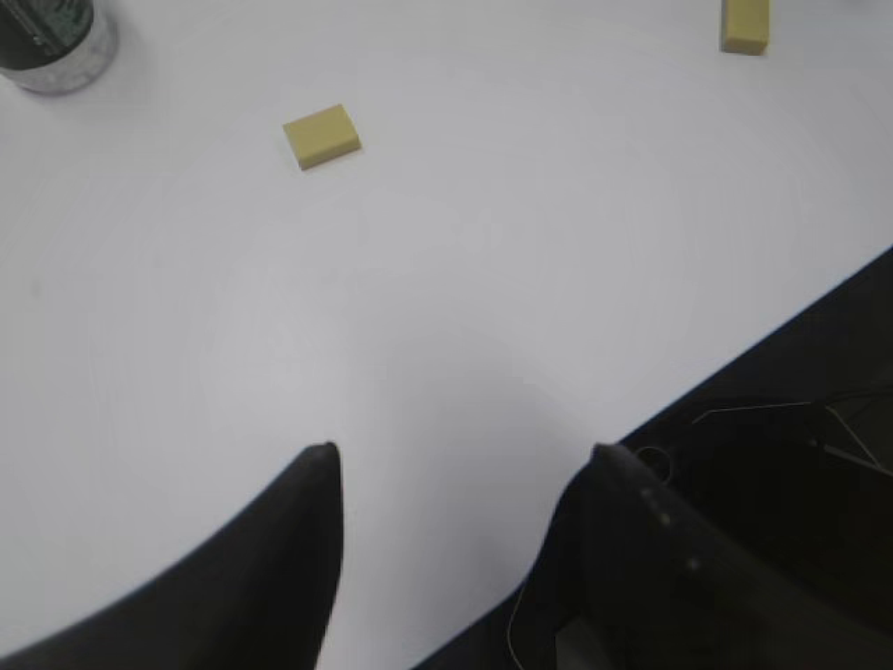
Prompt: Distance from the end of the fingers to the yellow eraser located at (x=324, y=136), please.
Response: 10.0 inches

Prompt: How far left or right, up or down, and forward or back must the fingertips move to reach the bottle located at (x=57, y=42)?
Response: Left 7.3 inches / up 2.9 inches / forward 9.6 inches

